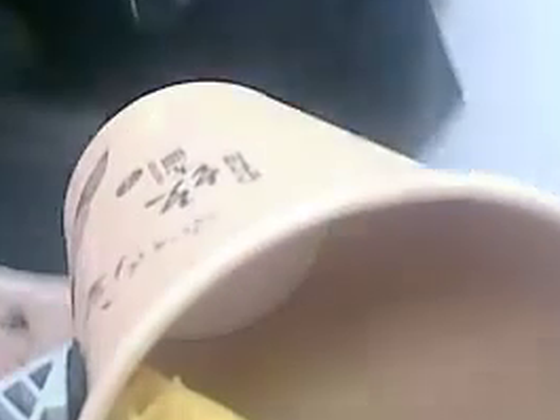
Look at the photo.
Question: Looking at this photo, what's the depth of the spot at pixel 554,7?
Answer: 112.0 centimetres

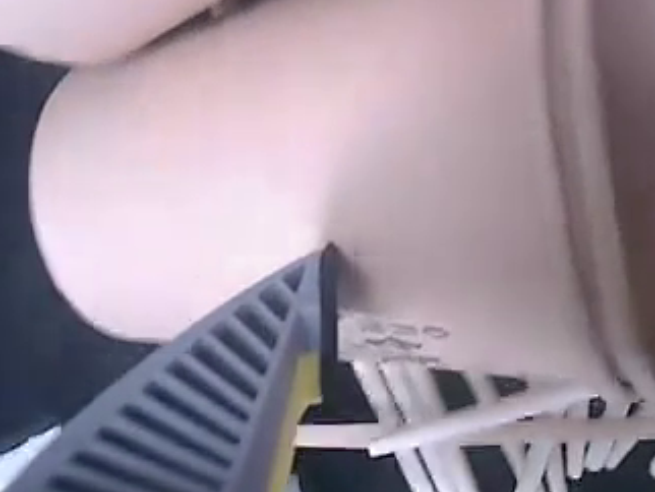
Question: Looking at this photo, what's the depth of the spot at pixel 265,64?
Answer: 12.8 centimetres

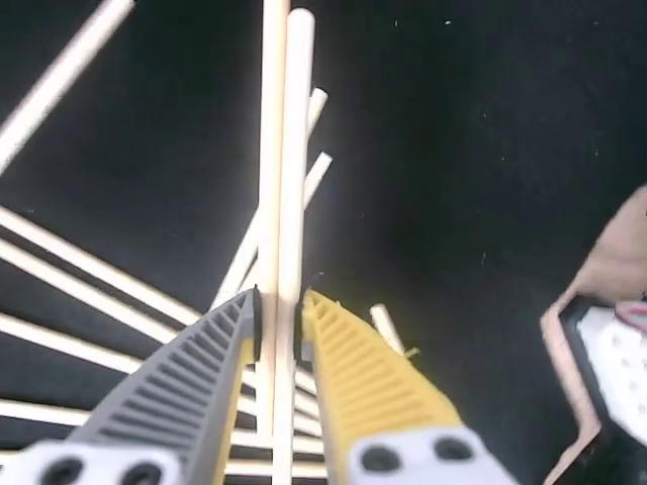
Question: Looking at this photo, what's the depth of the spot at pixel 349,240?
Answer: 19.1 centimetres

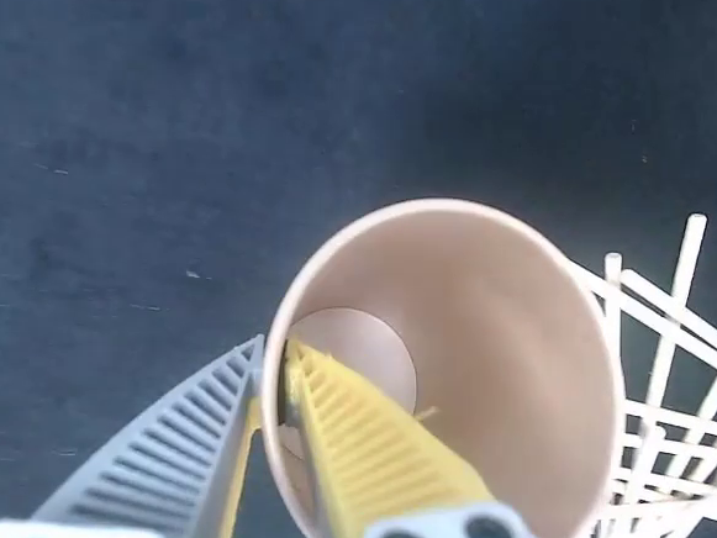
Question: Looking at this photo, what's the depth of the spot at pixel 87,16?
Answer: 15.9 centimetres

